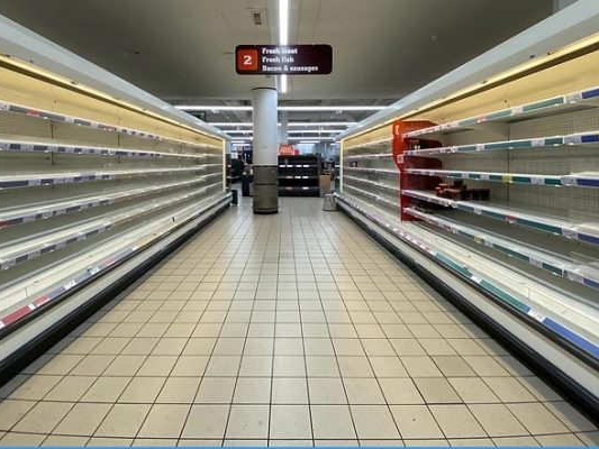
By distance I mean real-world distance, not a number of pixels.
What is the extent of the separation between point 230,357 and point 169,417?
2.48 ft

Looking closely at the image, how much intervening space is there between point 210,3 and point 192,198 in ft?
14.2

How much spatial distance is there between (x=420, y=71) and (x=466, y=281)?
29.0 ft

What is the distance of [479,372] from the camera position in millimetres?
2832

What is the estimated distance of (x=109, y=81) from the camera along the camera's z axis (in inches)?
164

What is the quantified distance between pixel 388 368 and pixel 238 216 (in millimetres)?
8852

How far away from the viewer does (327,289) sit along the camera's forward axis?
4735mm

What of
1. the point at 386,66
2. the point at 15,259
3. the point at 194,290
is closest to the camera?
the point at 15,259

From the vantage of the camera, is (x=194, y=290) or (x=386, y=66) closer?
(x=194, y=290)

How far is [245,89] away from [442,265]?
406 inches

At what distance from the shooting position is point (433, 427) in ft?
7.38

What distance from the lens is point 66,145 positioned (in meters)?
3.56

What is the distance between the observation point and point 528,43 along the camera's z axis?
2.82 metres

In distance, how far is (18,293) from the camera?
2.92 m

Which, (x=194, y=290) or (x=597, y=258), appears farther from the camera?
(x=194, y=290)

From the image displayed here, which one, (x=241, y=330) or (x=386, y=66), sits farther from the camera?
(x=386, y=66)

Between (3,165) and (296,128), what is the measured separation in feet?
90.2

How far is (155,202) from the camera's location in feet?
21.8

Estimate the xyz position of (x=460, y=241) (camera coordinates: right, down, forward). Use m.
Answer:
(1.81, 0.20, 4.87)

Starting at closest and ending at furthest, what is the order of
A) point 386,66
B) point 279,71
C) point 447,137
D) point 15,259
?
point 15,259 → point 447,137 → point 279,71 → point 386,66

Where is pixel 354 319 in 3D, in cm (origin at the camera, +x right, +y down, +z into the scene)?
(49, 84, 380)

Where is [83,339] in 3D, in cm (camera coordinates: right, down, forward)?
(-167, 89, 327)

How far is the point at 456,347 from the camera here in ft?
10.5
